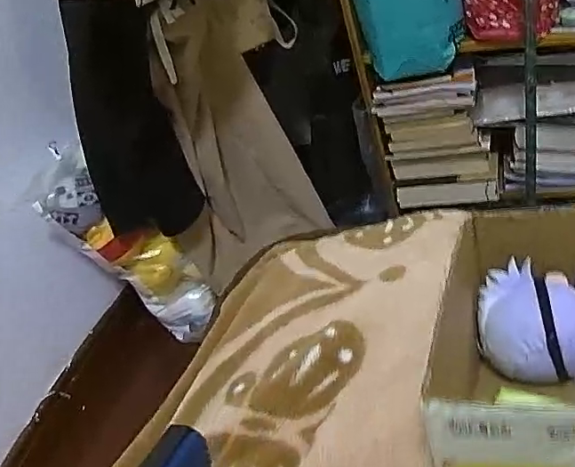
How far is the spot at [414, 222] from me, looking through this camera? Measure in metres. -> 0.527 m
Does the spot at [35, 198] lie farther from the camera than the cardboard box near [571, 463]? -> Yep
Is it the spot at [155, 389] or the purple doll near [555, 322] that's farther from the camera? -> The spot at [155, 389]
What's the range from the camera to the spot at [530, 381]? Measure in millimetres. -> 293 mm
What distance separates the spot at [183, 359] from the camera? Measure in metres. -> 1.186 m
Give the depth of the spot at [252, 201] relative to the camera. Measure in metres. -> 1.108 m
